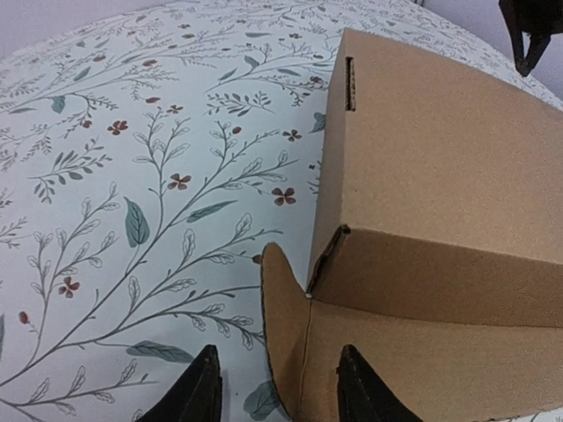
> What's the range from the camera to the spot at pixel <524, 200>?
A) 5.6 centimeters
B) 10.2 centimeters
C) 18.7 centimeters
B) 10.2 centimeters
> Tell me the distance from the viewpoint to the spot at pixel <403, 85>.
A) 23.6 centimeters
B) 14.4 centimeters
B) 14.4 centimeters
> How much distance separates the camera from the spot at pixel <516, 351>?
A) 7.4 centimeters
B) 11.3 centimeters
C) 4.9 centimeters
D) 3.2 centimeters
B) 11.3 centimeters
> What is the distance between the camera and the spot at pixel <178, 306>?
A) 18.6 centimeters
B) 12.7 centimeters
B) 12.7 centimeters
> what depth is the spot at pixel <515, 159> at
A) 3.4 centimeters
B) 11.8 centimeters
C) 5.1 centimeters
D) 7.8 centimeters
B) 11.8 centimeters
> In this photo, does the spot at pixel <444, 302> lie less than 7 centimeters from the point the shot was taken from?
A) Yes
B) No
B) No
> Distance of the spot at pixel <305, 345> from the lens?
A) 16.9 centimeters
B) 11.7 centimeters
B) 11.7 centimeters
